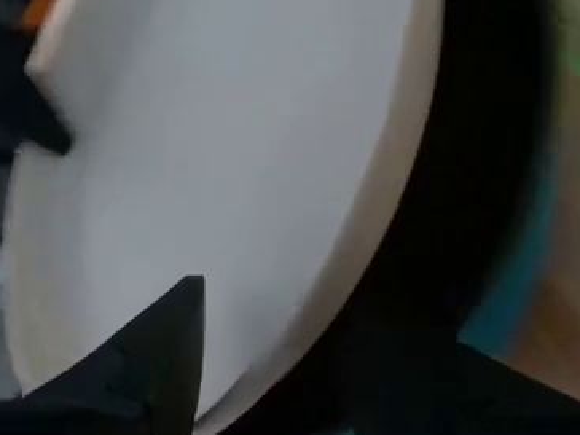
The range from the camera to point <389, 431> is 8.0 cm.
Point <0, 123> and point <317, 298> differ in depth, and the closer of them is point <317, 298>.
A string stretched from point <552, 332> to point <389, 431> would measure 10.4 cm.
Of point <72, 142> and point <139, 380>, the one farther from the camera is point <72, 142>.
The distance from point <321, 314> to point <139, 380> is 4.5 cm.
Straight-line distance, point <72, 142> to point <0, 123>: 2.8 cm.
